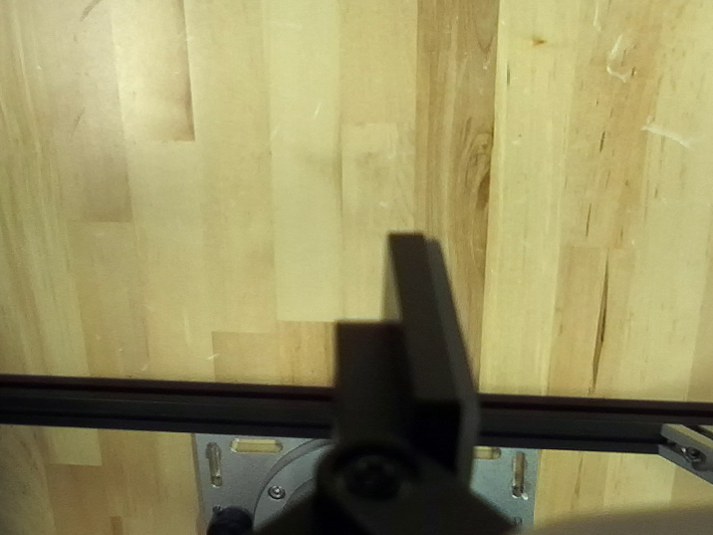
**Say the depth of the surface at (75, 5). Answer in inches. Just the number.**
19.0

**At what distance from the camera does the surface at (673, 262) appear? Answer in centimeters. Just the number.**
51.9

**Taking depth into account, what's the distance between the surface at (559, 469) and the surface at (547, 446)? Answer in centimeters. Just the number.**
3.3

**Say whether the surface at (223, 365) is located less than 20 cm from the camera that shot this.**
No

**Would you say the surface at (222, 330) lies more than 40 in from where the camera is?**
No

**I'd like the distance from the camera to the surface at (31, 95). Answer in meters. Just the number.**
0.504

